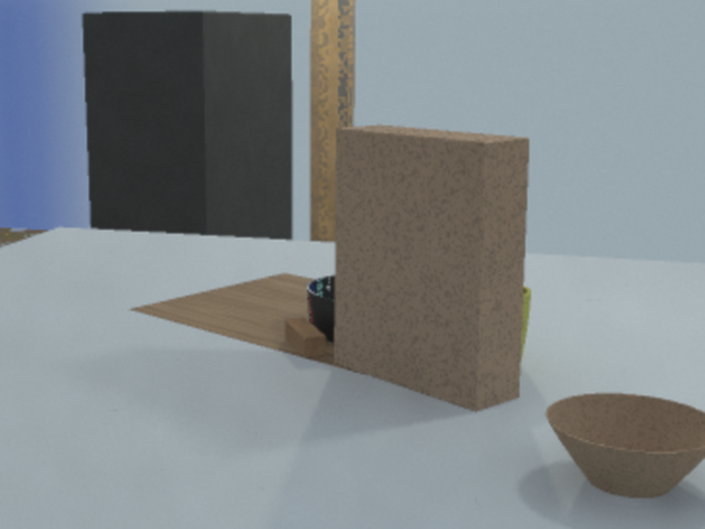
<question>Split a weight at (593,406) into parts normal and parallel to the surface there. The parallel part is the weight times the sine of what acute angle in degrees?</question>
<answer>58</answer>
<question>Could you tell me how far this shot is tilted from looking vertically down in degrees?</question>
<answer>78</answer>
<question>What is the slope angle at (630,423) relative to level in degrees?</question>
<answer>56</answer>
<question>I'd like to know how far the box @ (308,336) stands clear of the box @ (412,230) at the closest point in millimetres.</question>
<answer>22</answer>
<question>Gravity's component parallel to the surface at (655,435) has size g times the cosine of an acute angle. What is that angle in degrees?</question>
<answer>35</answer>
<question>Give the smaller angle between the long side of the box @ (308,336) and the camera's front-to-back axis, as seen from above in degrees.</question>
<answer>19</answer>
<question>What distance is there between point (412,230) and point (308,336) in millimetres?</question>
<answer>170</answer>
